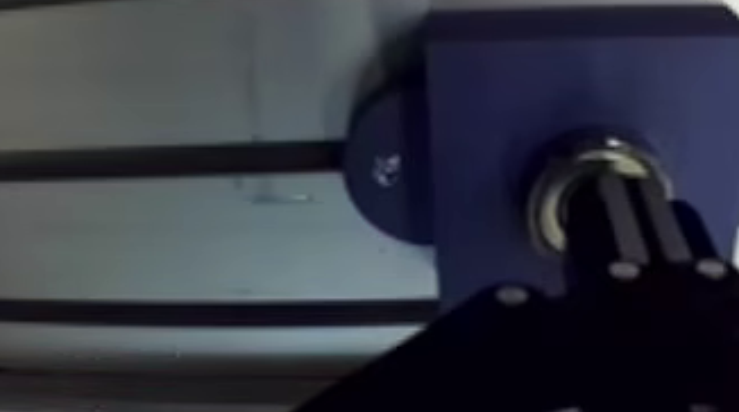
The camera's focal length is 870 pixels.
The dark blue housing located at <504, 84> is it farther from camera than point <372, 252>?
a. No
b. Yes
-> a
